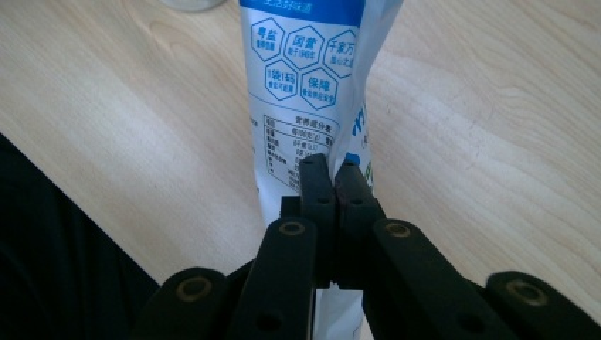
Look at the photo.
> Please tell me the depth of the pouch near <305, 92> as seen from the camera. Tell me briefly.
It's roughly 11.1 centimetres from the lens.
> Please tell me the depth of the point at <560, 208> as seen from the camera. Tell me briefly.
It's roughly 22.7 centimetres from the lens.
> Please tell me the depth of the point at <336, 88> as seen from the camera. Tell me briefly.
It's roughly 10.7 centimetres from the lens.
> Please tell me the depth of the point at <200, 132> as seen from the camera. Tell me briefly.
It's roughly 22.9 centimetres from the lens.
